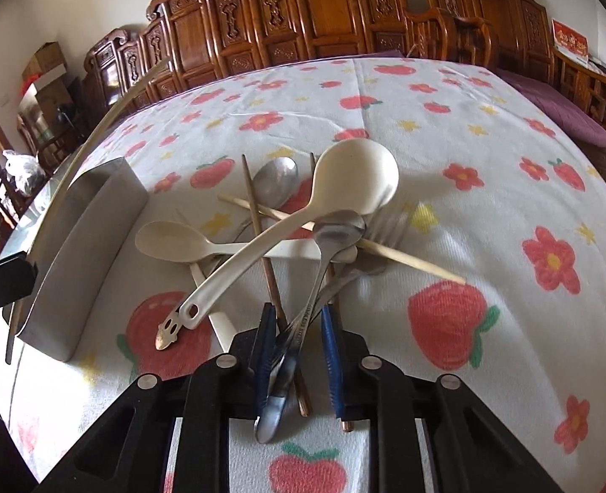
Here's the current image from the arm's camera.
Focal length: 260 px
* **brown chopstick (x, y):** (273,285)
